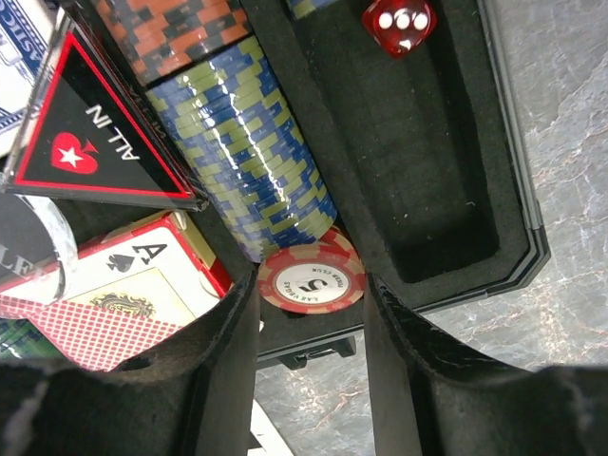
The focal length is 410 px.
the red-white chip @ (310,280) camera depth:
0.144 m
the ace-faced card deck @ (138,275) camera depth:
0.163 m
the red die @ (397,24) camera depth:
0.124 m
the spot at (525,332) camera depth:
0.248 m
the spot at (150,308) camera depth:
0.171 m
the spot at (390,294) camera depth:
0.118 m
